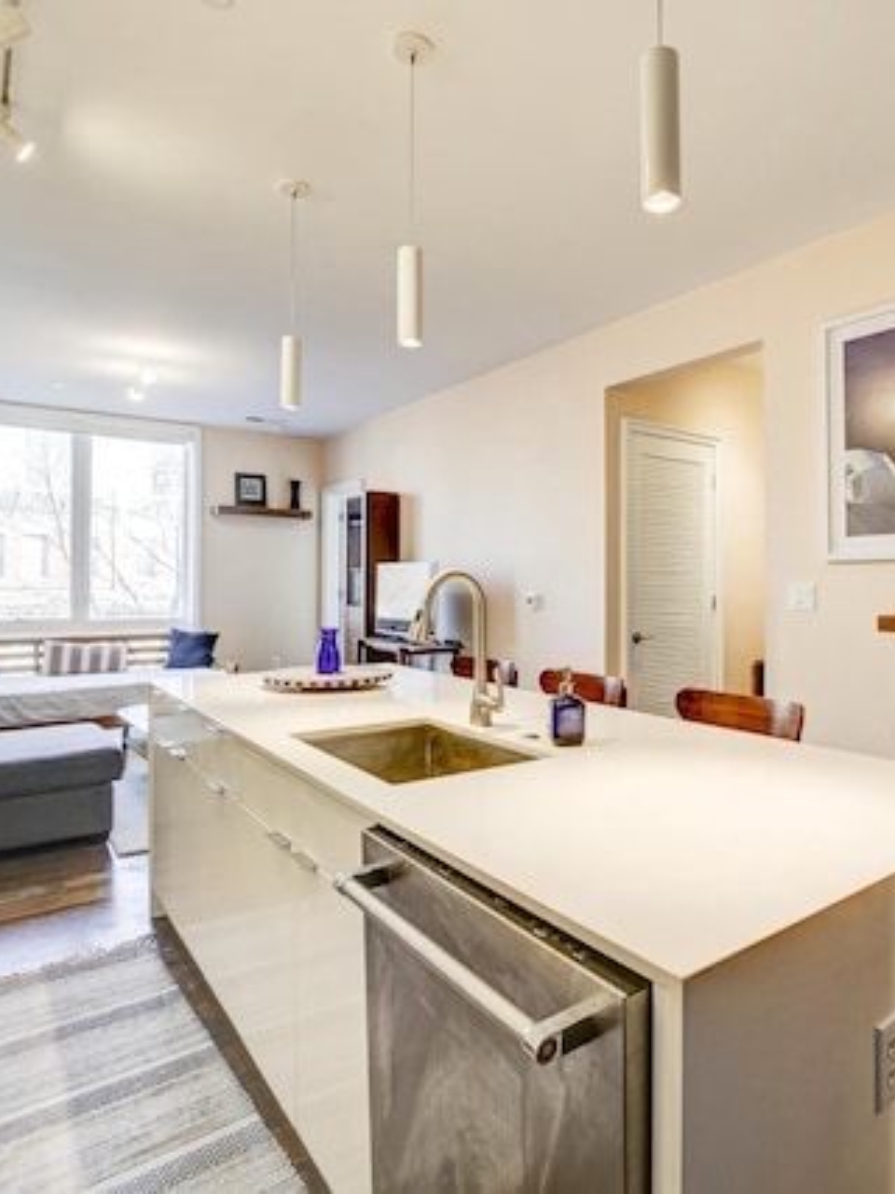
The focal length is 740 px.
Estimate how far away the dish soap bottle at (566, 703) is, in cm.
170.8
